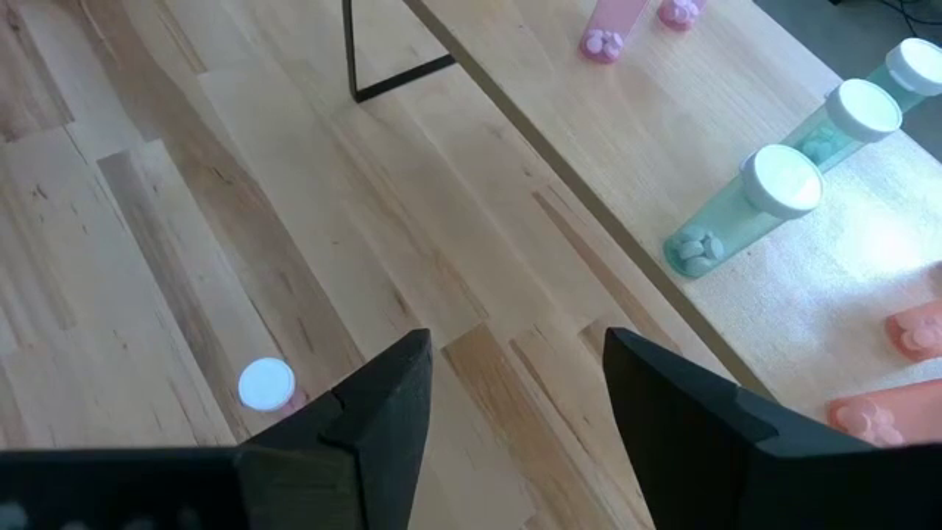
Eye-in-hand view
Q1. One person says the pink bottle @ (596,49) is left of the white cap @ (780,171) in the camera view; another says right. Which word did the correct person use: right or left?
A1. Left

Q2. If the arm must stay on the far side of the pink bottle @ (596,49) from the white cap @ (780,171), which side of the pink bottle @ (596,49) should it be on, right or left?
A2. Left

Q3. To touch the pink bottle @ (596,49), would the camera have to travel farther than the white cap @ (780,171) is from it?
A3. Yes

